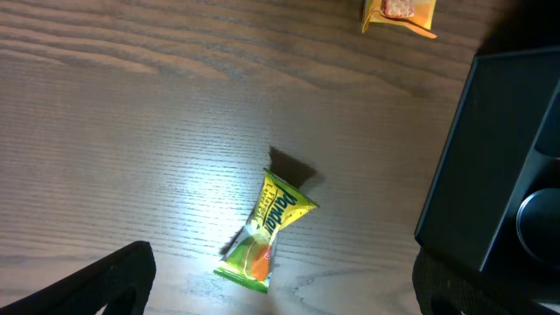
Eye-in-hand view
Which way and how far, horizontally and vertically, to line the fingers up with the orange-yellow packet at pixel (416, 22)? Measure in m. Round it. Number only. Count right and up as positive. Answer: 0.10, 0.07
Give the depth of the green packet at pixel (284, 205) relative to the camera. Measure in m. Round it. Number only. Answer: 0.24
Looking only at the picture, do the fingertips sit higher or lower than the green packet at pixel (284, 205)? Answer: lower
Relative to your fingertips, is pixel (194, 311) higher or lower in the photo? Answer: lower
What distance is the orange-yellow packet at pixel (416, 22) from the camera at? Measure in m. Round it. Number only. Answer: 0.21
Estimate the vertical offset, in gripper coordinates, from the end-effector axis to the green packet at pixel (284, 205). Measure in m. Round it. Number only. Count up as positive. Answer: -0.07
